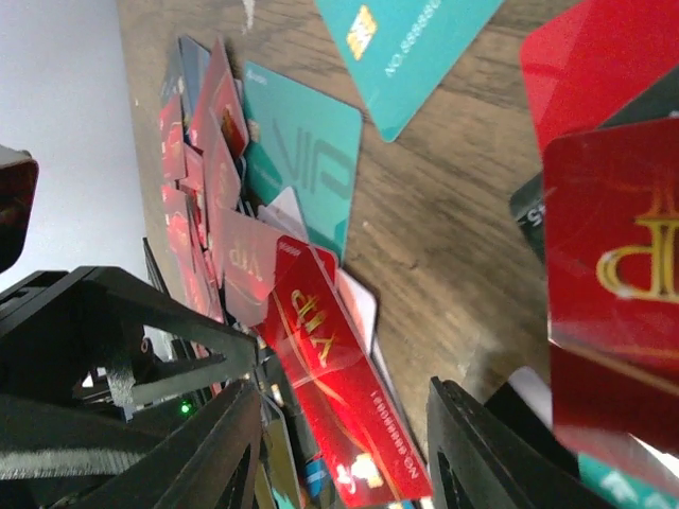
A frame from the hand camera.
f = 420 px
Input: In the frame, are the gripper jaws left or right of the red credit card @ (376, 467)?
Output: left
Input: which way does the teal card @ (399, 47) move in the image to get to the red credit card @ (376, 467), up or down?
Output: down
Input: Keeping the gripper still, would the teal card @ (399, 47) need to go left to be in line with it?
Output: Yep
